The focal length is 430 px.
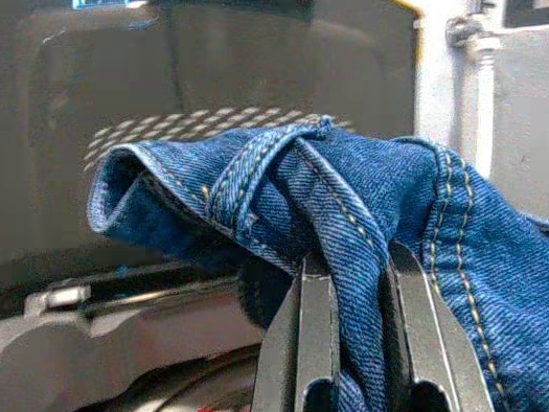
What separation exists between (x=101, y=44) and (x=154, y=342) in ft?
0.834

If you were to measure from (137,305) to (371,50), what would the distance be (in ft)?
1.114

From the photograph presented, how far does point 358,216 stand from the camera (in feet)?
0.296

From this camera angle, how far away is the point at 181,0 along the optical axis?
354mm

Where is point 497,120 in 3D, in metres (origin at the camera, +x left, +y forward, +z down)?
(-0.414, 0.762, -0.158)

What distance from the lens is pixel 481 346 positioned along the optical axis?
0.308 ft

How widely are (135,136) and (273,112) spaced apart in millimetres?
130

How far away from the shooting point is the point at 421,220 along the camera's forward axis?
116 mm

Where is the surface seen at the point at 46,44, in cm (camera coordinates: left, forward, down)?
(17.3, 32.9, -12.3)

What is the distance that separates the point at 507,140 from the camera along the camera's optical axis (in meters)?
0.749

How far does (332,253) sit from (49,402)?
0.324 m

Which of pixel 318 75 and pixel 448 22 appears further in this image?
pixel 448 22

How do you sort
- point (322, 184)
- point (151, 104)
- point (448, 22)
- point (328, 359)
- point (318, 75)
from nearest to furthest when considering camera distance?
point (328, 359)
point (322, 184)
point (151, 104)
point (318, 75)
point (448, 22)

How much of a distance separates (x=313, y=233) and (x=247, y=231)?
0.017 m

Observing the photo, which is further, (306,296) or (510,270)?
(510,270)

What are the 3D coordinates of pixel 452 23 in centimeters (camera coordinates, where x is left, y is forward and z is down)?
(-29.7, 68.6, -30.5)

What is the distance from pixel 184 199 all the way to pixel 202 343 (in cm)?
32.3

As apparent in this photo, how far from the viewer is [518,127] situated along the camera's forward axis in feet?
2.388

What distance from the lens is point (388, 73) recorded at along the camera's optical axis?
45.7cm

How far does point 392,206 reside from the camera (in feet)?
0.340

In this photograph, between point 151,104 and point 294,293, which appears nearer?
point 294,293

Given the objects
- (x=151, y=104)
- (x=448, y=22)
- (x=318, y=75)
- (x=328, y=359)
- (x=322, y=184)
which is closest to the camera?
(x=328, y=359)

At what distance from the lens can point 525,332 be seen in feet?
0.308
